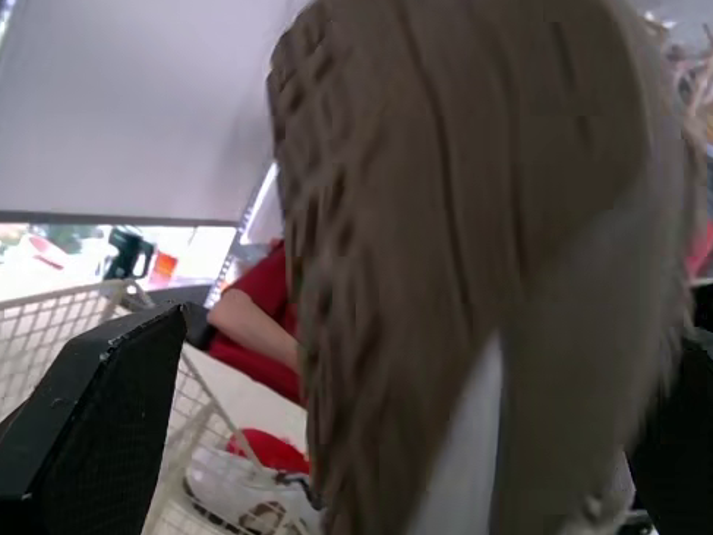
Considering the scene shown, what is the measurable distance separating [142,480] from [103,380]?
2.0 cm

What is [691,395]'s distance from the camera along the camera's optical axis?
0.249 ft

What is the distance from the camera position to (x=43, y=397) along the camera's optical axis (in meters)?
0.07

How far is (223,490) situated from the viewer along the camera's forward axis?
530mm

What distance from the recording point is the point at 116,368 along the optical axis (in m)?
0.07

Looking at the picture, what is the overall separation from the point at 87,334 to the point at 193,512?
467 millimetres

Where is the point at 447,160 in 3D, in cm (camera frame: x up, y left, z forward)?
(1.4, -1.1, 7.4)

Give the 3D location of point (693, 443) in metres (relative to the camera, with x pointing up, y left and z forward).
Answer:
(-0.023, -0.044, 0.076)

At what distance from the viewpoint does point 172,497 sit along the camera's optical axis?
0.49 m

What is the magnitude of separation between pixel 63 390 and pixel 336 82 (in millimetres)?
58

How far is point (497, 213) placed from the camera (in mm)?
71

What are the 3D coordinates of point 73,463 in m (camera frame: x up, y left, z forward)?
(-0.021, 0.031, 0.061)

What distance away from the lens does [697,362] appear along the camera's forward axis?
75 millimetres

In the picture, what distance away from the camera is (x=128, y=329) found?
0.268 ft

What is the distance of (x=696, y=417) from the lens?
75mm
